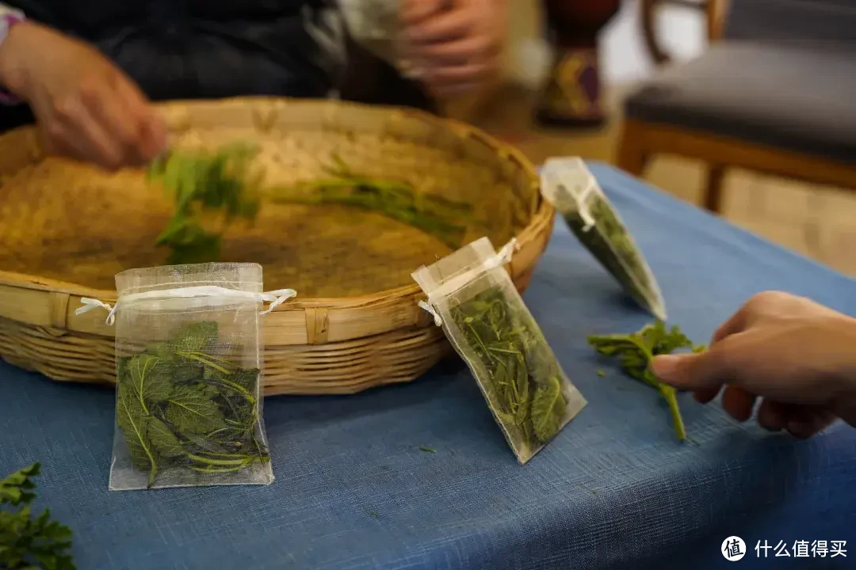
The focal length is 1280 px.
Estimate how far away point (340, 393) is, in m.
0.669
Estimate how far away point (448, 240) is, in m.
0.834
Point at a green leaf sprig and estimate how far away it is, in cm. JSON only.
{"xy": [384, 202], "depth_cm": 87.9}
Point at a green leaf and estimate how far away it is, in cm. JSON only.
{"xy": [643, 355], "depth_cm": 70.7}
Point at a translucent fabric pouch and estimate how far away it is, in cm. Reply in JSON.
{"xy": [500, 345], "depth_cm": 63.6}
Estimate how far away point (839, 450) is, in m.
0.658
